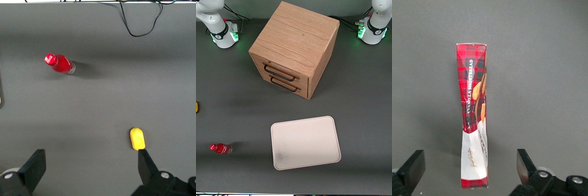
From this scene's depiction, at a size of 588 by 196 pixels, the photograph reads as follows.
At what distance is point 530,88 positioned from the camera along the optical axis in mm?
332

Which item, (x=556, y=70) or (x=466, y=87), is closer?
(x=466, y=87)

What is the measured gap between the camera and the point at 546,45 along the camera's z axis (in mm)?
327

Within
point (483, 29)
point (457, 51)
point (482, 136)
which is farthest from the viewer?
point (483, 29)

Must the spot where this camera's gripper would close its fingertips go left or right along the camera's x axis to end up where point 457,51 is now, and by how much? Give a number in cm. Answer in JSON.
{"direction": "left", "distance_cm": 2.2}

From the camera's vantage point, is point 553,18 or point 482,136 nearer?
point 482,136

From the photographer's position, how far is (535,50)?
0.326 meters

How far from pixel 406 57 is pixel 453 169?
252mm

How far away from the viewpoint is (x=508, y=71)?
325mm

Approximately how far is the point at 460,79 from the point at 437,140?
0.578ft

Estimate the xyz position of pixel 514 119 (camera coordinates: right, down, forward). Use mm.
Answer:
(51, 45, 335)

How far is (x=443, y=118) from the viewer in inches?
12.67

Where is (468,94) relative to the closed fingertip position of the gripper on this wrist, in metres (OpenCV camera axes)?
(-0.008, -0.059, 0.053)

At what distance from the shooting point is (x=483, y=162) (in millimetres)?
232

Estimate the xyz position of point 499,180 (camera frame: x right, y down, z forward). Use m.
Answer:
(0.021, 0.181, 0.344)

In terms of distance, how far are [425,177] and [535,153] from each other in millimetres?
243

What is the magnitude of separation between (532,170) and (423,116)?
26.4cm

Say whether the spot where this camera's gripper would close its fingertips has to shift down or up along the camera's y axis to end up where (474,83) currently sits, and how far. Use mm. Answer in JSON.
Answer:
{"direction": "up", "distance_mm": 74}

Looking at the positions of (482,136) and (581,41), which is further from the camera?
(581,41)

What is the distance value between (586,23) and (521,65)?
0.513 feet

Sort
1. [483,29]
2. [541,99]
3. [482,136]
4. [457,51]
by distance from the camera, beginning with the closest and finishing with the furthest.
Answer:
1. [457,51]
2. [482,136]
3. [483,29]
4. [541,99]

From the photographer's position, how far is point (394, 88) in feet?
1.010

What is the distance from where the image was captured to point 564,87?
1.109ft

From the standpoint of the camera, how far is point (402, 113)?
0.313 meters

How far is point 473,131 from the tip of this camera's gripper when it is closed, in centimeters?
6.0

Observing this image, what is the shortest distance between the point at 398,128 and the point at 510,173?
10.20 inches

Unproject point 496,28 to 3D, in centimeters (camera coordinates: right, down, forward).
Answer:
(1.3, -13.7, 31.6)
